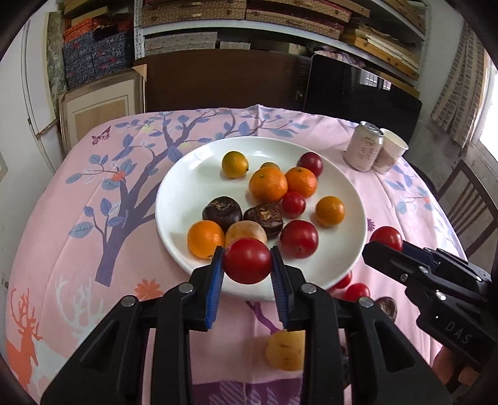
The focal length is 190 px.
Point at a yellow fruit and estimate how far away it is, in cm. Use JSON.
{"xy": [234, 163], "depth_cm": 25.1}
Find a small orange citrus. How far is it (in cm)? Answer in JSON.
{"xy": [267, 183], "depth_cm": 21.5}
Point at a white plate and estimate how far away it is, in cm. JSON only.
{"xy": [196, 180], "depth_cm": 25.3}
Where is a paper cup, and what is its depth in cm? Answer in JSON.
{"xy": [395, 146], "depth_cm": 27.9}
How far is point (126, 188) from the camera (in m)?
0.246
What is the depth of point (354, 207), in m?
0.220
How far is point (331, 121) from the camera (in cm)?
47.0
